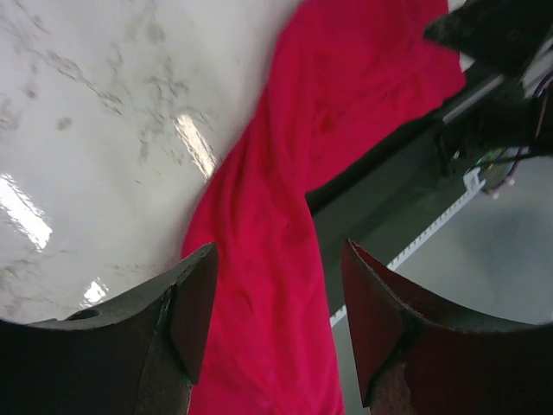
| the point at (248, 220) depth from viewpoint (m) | 0.29 |
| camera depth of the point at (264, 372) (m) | 0.30 |
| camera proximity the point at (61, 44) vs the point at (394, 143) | point at (61, 44) |
